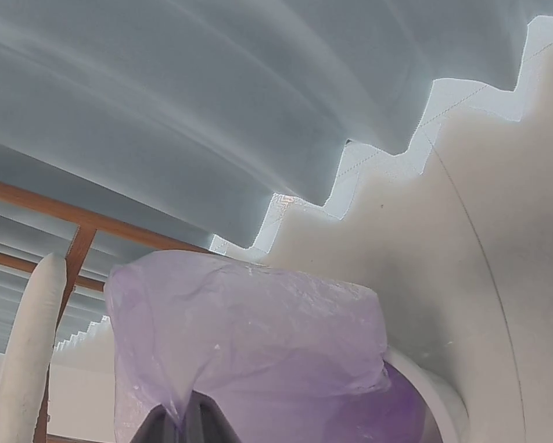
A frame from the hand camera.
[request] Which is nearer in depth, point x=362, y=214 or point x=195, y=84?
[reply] point x=195, y=84
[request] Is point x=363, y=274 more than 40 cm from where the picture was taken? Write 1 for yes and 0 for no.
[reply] 1
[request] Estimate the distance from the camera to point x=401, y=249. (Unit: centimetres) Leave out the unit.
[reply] 47.2
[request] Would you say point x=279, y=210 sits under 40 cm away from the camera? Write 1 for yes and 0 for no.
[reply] 0
